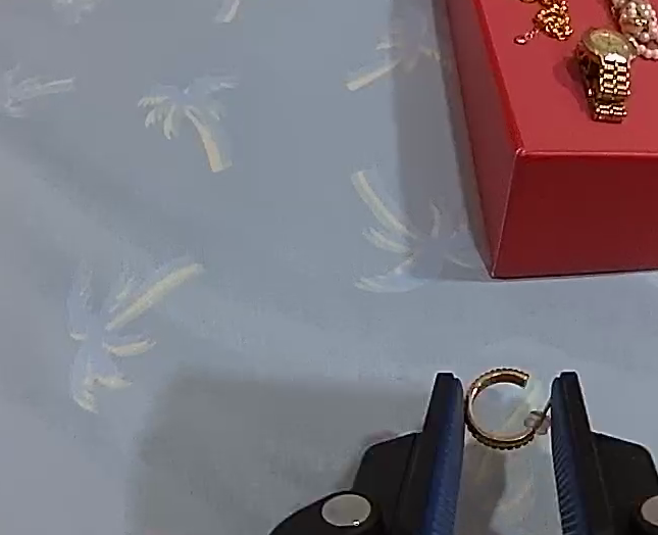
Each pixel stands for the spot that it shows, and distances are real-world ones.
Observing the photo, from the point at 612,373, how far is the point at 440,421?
0.241 ft

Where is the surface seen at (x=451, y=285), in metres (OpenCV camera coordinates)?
(0.034, 0.005, 0.173)

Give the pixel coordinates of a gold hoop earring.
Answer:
(498,405)

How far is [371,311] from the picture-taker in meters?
0.170

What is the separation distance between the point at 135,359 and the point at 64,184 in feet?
0.257

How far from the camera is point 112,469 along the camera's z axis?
148 mm

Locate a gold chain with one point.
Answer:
(550,11)

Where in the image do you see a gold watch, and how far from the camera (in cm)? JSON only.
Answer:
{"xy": [603, 68], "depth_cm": 20.3}

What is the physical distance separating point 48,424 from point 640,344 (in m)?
0.164

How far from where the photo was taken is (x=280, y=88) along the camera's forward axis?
23.1 cm

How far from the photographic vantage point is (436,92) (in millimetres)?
224

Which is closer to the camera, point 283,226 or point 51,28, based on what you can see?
point 283,226

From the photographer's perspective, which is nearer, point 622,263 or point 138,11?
point 622,263

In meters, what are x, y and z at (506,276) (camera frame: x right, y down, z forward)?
(0.050, 0.003, 0.171)

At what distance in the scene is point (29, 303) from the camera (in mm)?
179

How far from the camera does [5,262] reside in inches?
7.45

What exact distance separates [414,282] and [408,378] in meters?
0.030

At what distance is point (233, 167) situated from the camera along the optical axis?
0.207 m

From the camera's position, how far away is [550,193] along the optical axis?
0.143 m
